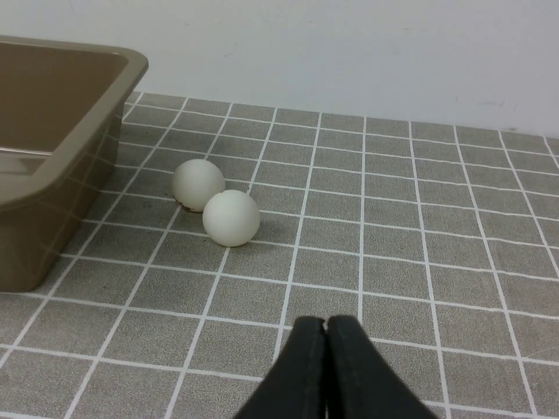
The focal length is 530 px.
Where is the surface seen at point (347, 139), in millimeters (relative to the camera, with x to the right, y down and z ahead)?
(70, -72, 536)

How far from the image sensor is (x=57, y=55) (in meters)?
0.441

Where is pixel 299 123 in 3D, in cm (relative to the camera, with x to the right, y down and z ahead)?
(2.1, -9.1, 55.8)

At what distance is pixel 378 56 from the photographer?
54.3cm

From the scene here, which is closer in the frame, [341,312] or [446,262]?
[341,312]

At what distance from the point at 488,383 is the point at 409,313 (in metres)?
0.064

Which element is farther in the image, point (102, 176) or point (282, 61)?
point (282, 61)

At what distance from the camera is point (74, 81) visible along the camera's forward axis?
0.450 m

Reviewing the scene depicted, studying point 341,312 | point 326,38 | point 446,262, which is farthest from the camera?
point 326,38

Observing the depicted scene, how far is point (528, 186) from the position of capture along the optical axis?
0.478 meters

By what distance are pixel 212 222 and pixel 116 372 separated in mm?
116

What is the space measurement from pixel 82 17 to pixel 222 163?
224 millimetres

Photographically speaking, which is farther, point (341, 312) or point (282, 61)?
point (282, 61)

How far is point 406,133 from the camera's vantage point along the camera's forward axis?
0.554 m

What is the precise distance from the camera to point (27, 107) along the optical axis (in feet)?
1.523

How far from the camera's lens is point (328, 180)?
46.9cm

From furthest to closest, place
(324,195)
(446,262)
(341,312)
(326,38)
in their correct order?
(326,38) > (324,195) > (446,262) > (341,312)

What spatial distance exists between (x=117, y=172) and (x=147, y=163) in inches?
1.09

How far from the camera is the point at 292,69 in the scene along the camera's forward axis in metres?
0.562

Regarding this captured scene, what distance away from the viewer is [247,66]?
0.566 meters

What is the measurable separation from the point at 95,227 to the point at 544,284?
328mm

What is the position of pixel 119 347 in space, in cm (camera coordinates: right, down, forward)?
(-9.1, 7.9, 30.8)

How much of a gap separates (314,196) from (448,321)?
16.0 centimetres
